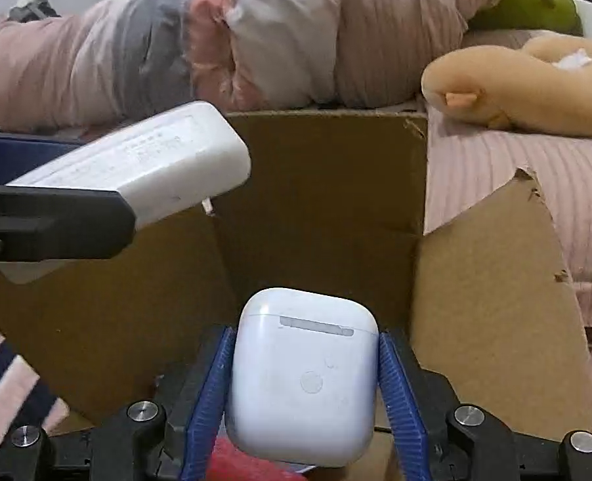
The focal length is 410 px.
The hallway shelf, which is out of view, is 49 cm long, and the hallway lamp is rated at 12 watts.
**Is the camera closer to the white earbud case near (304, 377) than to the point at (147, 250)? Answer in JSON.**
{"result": true}

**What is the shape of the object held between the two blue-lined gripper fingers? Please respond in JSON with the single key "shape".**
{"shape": "rounded square"}

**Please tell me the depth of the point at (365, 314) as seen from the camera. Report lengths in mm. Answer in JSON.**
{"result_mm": 116}

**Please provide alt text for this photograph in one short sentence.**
A robotic gripper holds a small white case in front of an open cardboard box, with bedding behind.

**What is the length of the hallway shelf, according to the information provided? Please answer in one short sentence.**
The hallway shelf is 49 cm long.

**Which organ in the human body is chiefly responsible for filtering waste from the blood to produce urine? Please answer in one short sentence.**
The kidney filters waste from the blood to produce urine.

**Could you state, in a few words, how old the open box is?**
Its age cannot be determined.

